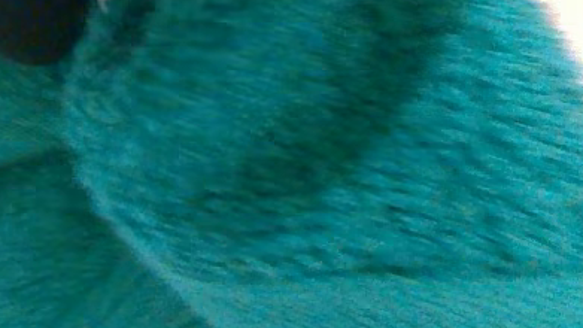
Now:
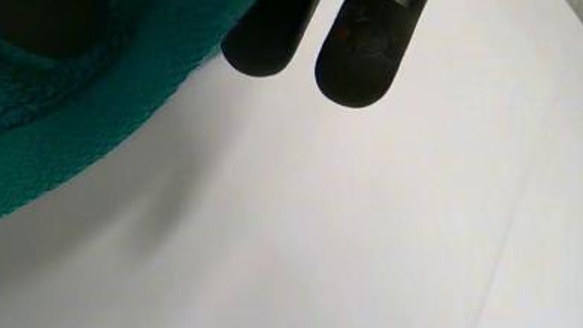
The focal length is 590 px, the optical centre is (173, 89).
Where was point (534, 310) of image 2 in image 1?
out of view
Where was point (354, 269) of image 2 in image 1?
out of view
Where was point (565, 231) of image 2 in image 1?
out of view
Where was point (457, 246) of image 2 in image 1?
out of view
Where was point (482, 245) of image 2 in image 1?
out of view
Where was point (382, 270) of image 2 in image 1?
out of view
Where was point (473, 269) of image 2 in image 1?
out of view
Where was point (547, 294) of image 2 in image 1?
out of view
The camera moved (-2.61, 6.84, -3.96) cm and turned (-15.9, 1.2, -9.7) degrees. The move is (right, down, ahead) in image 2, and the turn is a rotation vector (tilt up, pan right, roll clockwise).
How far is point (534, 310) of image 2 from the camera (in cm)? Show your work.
In image 1: out of view, so can't triangulate
Depth ≈ 32.2 cm
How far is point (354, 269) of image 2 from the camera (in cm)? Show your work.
In image 1: out of view, so can't triangulate
Depth ≈ 25.2 cm
